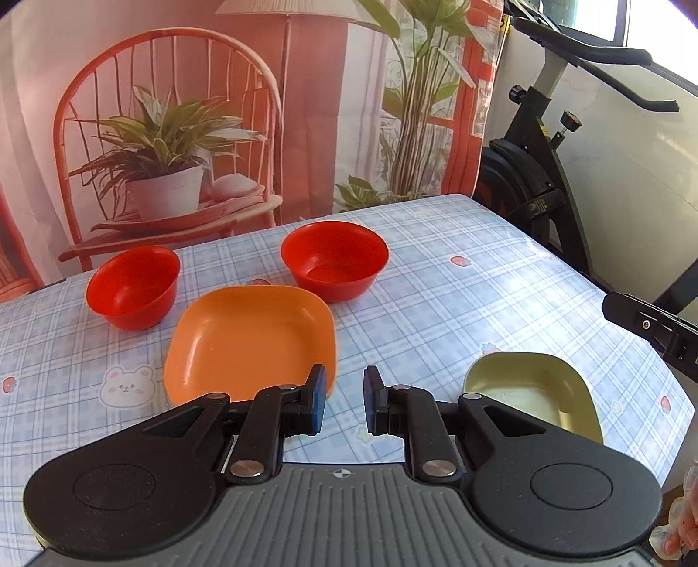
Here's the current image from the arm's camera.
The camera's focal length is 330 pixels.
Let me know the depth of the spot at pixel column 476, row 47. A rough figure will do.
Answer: Maybe 52 cm.
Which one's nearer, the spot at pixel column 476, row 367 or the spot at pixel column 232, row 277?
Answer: The spot at pixel column 476, row 367, it seems.
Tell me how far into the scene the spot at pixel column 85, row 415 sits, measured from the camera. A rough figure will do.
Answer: 22 cm.
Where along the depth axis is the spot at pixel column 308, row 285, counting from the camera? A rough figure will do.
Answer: About 32 cm from the camera.
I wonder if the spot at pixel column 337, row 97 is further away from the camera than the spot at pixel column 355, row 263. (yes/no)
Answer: yes
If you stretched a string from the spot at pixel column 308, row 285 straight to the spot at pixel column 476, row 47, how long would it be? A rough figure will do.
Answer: The distance is about 66 cm.
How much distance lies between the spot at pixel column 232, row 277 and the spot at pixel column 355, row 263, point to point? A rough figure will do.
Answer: 15 cm or so.
